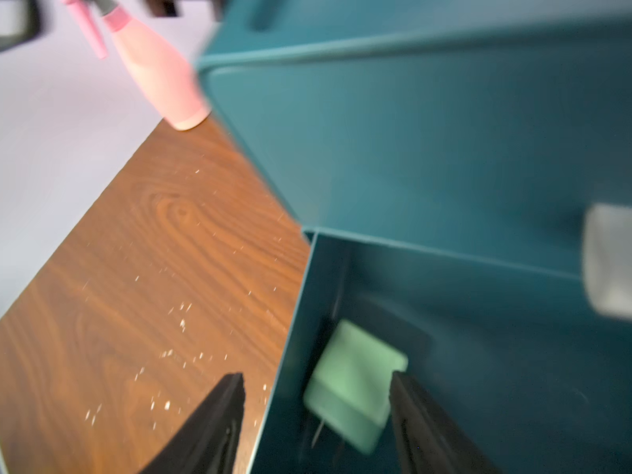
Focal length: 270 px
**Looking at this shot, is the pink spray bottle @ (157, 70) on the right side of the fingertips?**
nope

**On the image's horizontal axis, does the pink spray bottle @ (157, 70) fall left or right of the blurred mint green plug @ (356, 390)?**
left

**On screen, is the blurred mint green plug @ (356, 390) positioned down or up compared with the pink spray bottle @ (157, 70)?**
down

